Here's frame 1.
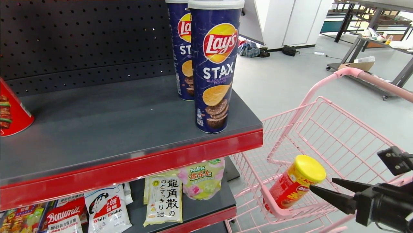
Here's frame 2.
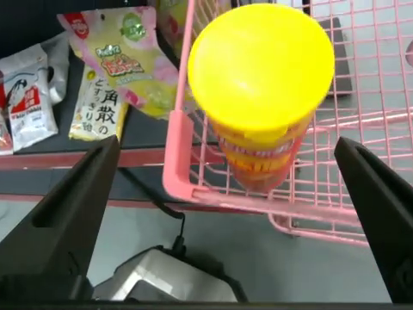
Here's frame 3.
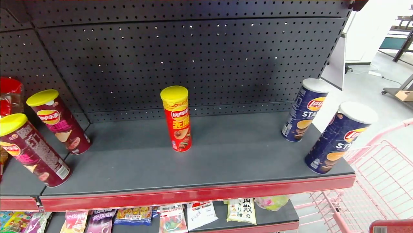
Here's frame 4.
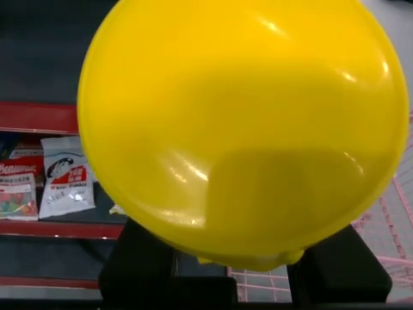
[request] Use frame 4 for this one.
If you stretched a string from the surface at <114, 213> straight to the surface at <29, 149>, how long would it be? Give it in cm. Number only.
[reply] 32.2
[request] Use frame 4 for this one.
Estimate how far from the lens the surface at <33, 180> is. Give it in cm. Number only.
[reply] 73.2
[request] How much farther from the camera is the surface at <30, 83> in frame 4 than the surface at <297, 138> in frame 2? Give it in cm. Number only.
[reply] 24.3
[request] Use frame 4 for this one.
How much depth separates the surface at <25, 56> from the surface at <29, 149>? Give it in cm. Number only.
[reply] 36.5
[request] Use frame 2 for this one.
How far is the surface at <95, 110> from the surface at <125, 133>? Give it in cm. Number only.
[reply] 8.2
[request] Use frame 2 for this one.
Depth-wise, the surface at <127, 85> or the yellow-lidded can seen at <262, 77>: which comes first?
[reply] yellow-lidded can seen at <262, 77>
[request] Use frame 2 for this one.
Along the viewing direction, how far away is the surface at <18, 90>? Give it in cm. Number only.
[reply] 64.4
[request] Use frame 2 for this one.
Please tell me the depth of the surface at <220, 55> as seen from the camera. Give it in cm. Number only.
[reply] 14.0
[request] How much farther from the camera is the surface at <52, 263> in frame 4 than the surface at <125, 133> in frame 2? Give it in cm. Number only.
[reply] 48.8
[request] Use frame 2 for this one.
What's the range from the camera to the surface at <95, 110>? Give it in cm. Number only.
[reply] 56.7
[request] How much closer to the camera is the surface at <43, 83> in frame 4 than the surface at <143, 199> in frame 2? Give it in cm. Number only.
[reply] 57.3
